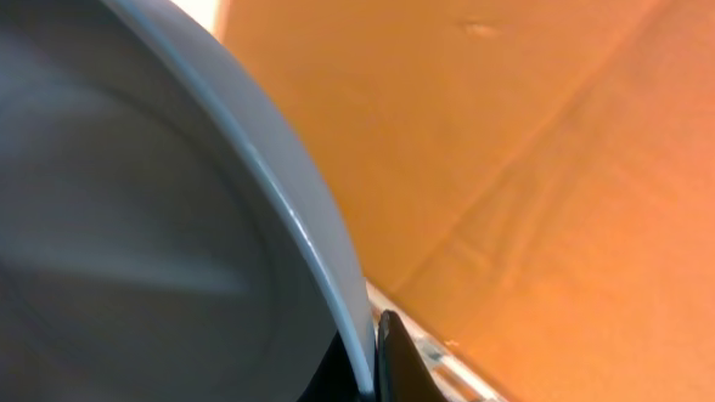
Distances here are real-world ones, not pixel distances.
how far apart point 708,345 and point 530,67 Answer: roughly 342 mm
how far apart point 636,395 and point 478,105 Answer: roughly 396 mm
how far apart point 484,32 and point 90,361 Answer: roughly 392 mm
Relative to the camera, is point 90,361 nearer than point 530,67? Answer: yes
Checking: how far is point 484,32 from my camera right now? Answer: roughly 379 mm
Point 636,395 — depth? Answer: roughly 462 mm
